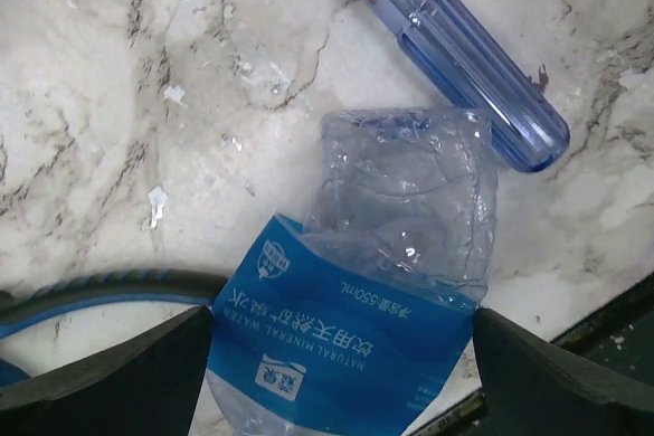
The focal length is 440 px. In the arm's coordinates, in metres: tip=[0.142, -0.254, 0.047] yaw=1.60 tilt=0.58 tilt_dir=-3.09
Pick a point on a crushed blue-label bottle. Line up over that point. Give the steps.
Crushed blue-label bottle: at (347, 354)
Spot straight below the gripper: (341, 318)
Error right in the image ≈ 0.003 m
Error up in the image ≈ -0.007 m
Image right, in the arm's axes = (cos(yaw), sin(yaw)) = (cos(1.60), sin(1.60)) = (-0.029, 1.000)
Image up, in the arm's axes = (-sin(yaw), cos(yaw)) = (-1.000, -0.029)
Move = error right × image right + error up × image up = 0.003 × (-0.029, 1.000) + (-0.007) × (-1.000, -0.029) = (0.007, 0.003) m
Goal = tip + move = (0.142, -0.254) + (0.007, 0.003) = (0.149, -0.251) m
Length of the move = √(0.007² + 0.003²) = 0.008 m
Lined up before moving (within 0.02 m)? 0.008 < 0.02, so yes
